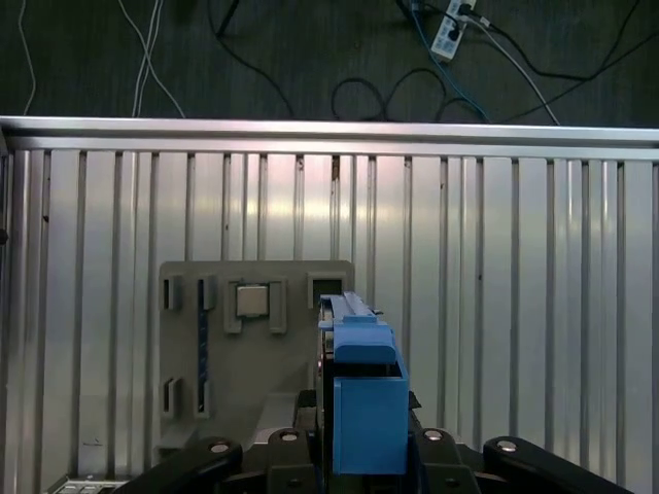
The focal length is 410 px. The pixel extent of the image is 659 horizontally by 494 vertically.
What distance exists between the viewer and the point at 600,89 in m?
1.322

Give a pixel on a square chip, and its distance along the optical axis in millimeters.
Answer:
(249, 301), 429 millimeters

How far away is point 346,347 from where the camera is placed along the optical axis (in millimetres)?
118

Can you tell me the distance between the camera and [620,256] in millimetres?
456

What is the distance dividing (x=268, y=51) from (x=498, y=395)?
1229mm

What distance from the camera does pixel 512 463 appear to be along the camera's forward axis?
0.104 m

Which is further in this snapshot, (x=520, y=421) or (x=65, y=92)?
(x=65, y=92)

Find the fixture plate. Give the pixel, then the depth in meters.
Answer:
(257,375), 0.437 meters

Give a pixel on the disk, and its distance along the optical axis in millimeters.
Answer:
[363,402], 114 millimeters

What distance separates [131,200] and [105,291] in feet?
0.343

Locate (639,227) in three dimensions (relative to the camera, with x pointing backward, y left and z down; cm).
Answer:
(-45.2, -35.0, -2.7)

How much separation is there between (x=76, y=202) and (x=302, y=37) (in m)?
1.081

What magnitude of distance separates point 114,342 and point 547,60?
1482mm

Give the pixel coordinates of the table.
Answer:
[515,308]

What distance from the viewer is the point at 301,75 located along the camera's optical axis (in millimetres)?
1299

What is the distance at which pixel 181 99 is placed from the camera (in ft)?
4.253

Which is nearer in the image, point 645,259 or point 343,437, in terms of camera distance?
point 343,437

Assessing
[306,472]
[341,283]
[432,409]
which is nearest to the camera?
[306,472]

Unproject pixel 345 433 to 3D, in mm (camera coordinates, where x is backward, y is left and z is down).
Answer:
(-114, -5, 51)

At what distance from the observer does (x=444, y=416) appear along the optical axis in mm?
445

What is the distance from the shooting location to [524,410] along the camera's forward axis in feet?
1.463
